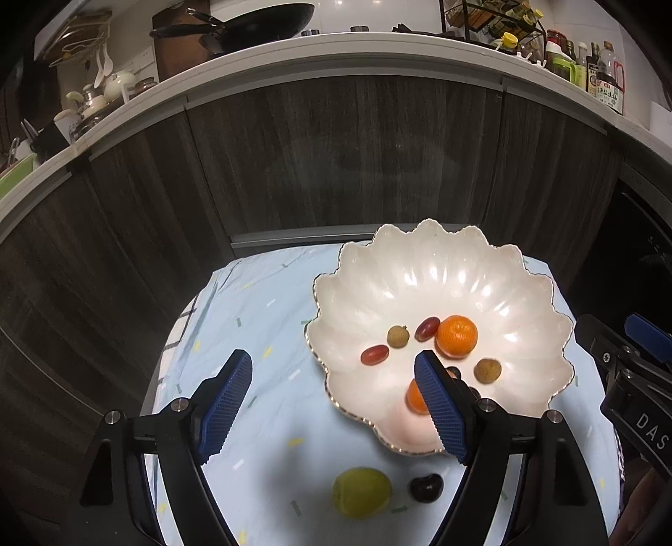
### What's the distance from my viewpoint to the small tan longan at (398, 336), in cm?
26.2 centimetres

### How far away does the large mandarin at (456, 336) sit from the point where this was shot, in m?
0.237 metres

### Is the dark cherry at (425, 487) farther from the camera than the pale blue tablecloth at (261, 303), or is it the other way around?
the pale blue tablecloth

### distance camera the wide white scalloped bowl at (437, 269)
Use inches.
12.8 inches

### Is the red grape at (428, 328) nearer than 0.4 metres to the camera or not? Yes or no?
yes

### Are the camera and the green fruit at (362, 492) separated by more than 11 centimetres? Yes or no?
yes

